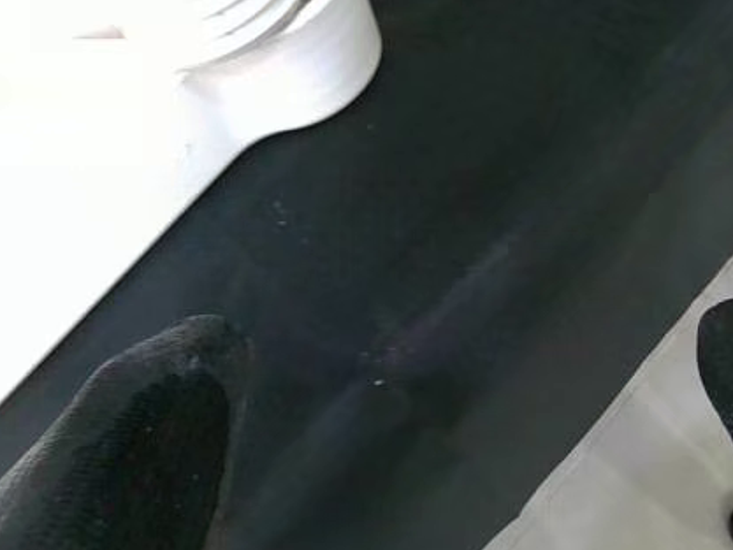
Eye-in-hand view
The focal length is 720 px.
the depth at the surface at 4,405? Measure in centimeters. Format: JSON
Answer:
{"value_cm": 23.3}
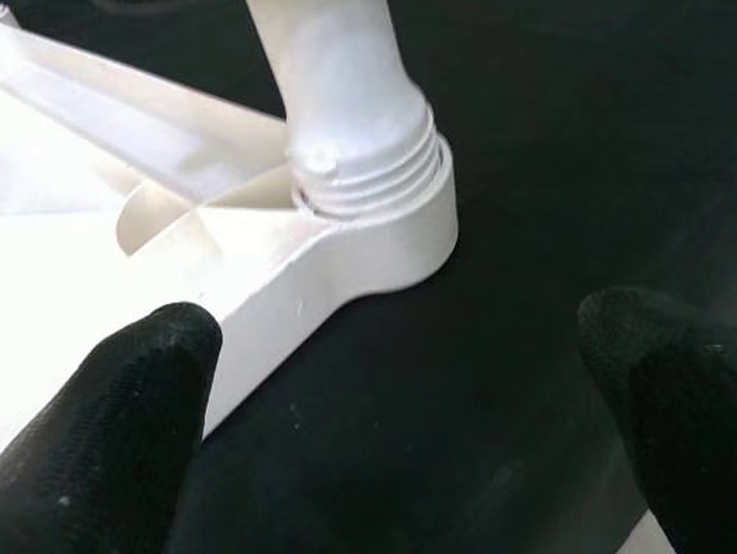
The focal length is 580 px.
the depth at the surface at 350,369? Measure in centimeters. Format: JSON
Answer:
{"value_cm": 19.9}
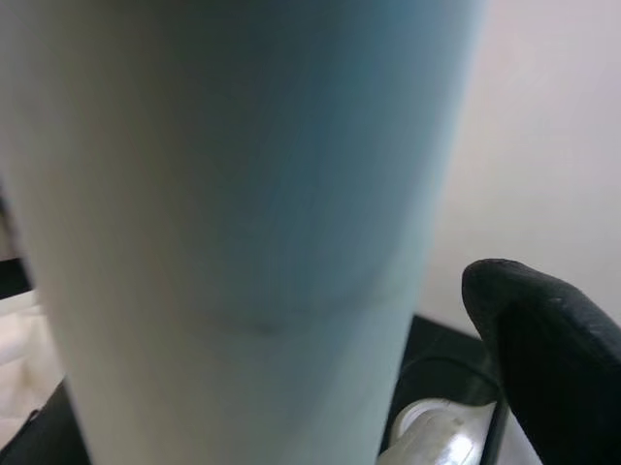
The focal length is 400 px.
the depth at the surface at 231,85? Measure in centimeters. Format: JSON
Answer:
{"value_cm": 8.0}
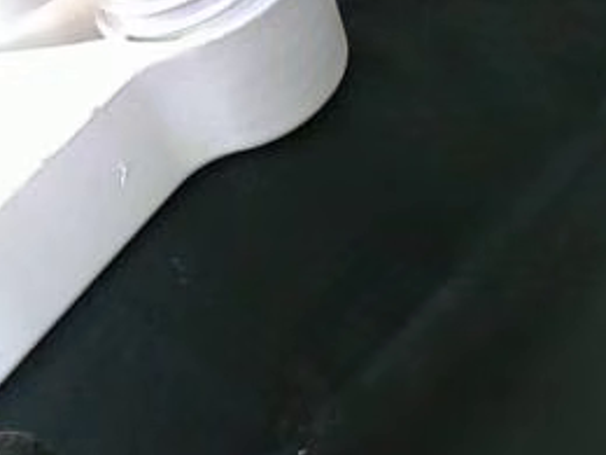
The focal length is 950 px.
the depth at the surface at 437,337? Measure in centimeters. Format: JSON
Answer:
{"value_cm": 20.4}
